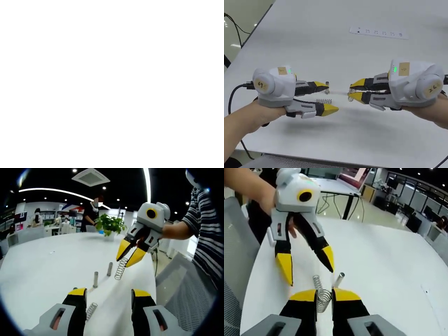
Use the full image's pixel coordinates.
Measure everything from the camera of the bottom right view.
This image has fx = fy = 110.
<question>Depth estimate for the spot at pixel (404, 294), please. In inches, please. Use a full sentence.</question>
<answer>Looking through the camera, the spot at pixel (404, 294) is about 12.0 inches away.</answer>
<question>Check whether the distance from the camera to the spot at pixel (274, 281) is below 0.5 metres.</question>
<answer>Yes.</answer>
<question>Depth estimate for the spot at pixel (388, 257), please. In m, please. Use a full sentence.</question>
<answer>The z-distance from the camera to the spot at pixel (388, 257) is 0.439 metres.</answer>
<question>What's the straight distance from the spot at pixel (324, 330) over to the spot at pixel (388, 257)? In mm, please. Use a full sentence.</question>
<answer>Taking depth into account, the spot at pixel (324, 330) and the spot at pixel (388, 257) are 375 millimetres apart.</answer>
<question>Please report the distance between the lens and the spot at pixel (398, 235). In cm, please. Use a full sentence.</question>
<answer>The camera is separated from the spot at pixel (398, 235) by 66.4 centimetres.</answer>
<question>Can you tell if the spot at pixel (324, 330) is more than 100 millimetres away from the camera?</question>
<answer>Yes.</answer>
